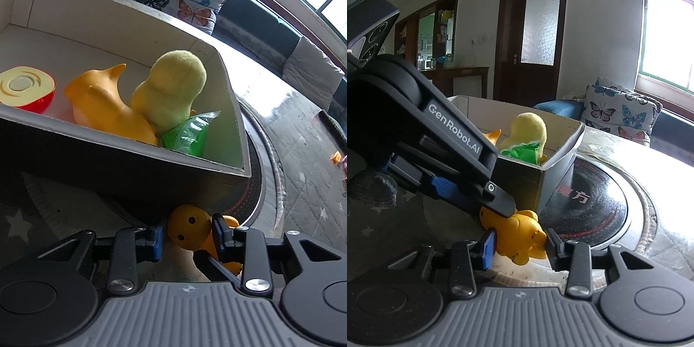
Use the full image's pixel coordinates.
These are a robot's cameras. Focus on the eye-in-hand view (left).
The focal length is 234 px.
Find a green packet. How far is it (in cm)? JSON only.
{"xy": [188, 135], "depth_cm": 16.0}
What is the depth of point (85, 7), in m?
0.197
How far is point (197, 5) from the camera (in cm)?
121.4
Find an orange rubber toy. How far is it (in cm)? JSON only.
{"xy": [103, 104], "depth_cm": 14.8}
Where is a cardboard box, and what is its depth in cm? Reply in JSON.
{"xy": [100, 161], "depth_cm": 12.6}
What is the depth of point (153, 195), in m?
0.168
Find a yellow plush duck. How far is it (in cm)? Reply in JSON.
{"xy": [169, 92], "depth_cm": 17.5}
